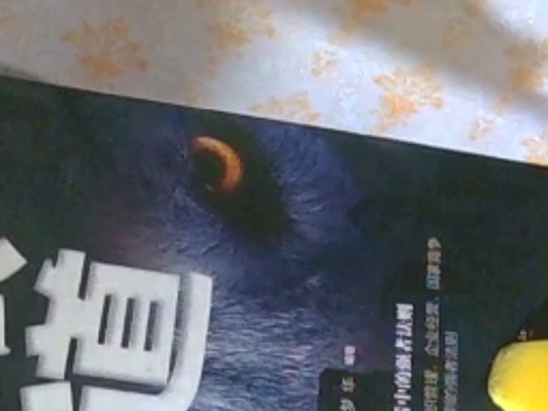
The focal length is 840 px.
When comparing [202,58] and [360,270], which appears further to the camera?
[202,58]

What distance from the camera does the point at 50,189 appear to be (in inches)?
8.91

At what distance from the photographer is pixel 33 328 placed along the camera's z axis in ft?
0.681

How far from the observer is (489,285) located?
236 millimetres

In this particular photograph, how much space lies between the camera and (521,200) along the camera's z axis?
0.249 meters

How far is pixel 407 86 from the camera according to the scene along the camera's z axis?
2.087 ft

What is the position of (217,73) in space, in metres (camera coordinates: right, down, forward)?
(-0.040, -0.092, 0.616)

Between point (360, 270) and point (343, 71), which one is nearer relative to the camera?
point (360, 270)

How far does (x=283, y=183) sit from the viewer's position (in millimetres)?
240

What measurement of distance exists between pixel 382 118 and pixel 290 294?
44.7 cm

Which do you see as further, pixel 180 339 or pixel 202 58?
pixel 202 58

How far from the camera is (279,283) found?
226 mm

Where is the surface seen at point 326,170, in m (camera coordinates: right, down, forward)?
(0.015, -0.010, 0.244)

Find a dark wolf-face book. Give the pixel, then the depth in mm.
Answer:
(112, 364), 207 mm

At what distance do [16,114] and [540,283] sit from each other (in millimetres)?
154

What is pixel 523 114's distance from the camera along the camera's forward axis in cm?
66.3

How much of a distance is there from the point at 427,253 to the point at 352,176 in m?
0.031
